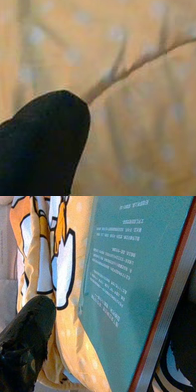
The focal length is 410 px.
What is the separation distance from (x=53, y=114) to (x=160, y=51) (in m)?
0.171

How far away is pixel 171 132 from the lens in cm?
25.5

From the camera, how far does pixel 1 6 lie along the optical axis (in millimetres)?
275

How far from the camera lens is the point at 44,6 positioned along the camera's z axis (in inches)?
10.53

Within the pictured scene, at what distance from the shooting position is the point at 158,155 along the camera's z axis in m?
0.259

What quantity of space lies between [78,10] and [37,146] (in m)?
0.195

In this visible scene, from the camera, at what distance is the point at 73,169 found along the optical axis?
9.8 centimetres

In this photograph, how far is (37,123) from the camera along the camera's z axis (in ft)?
0.271

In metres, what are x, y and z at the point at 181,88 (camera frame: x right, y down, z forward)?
(0.052, -0.006, 0.250)

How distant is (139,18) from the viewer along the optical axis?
253 mm

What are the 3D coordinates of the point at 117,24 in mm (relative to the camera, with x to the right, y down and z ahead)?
(12, -46, 254)

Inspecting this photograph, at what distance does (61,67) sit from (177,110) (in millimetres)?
75

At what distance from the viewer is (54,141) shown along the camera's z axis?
3.34 inches

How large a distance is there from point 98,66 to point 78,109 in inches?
5.92

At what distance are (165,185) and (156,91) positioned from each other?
2.57 inches

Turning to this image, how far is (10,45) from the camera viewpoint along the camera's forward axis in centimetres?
26.0

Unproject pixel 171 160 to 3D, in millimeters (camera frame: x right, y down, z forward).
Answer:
(47, 41, 261)
